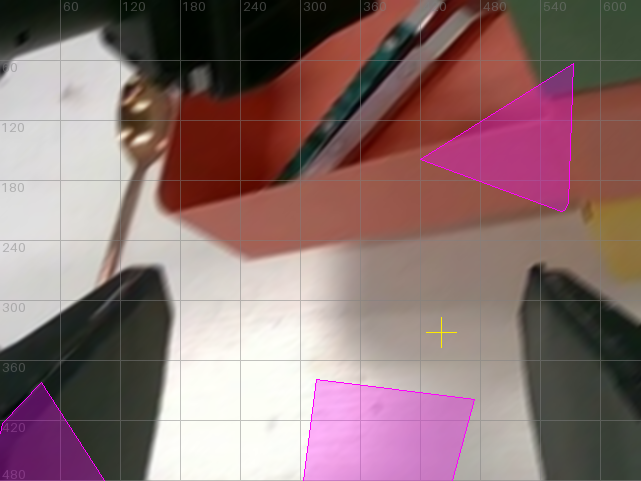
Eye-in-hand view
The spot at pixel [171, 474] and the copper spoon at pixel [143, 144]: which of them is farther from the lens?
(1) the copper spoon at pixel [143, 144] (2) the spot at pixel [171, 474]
1
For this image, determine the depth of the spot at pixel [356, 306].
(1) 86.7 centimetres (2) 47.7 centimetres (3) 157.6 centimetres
2
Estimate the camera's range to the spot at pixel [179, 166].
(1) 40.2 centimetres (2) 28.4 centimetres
1
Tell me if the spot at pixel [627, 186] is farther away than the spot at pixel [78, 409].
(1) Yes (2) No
1
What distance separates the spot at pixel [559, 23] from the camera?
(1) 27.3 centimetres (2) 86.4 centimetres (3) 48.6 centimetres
1
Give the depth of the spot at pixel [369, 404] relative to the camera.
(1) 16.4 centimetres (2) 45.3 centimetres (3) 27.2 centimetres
2
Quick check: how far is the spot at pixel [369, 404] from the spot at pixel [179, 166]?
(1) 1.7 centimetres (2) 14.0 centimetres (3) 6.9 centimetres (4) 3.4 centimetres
2
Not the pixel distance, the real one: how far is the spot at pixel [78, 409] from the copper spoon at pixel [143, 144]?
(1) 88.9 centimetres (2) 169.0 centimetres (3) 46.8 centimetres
3
